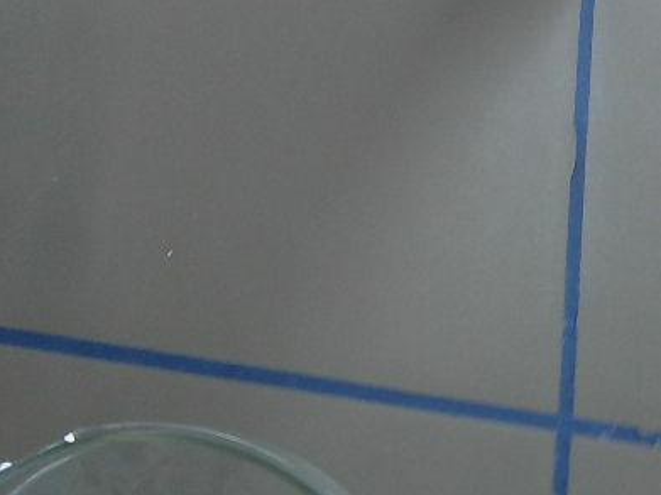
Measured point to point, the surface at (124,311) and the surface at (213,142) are 117 mm apart.
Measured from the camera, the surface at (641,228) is 508 mm away.
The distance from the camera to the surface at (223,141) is 495 mm.
